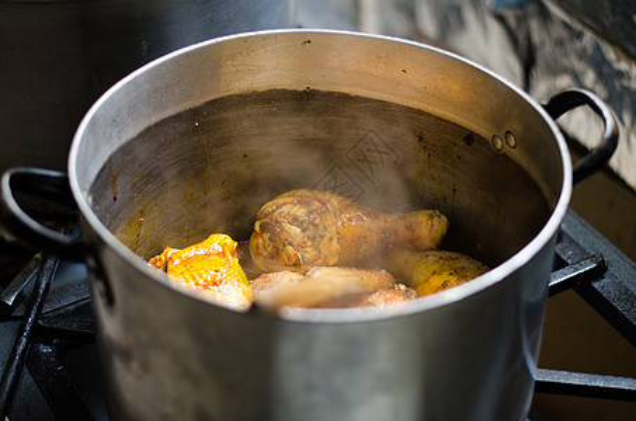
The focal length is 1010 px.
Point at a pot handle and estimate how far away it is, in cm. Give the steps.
Pixel: (607, 134)
Opposite edges: (572, 90), (603, 166)
Size in pixels = √((603 - 572)² + (166 - 90)²) = 82 px
Actual size ≈ 5.2 cm
Depth = focal length · actual size / size in pixels = 1010 · 5.2 / 82 = 64.0 cm
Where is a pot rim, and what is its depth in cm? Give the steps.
Pixel: (368, 310)
Opposite edges: (69, 171), (558, 222)
Size in pixels = √((558 - 69)² + (222 - 171)²) = 492 px
Actual size ≈ 25.5 cm
Depth = focal length · actual size / size in pixels = 1010 · 25.5 / 492 = 52.3 cm
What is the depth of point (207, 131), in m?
0.76
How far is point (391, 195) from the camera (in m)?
0.82
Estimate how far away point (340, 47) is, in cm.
73.9
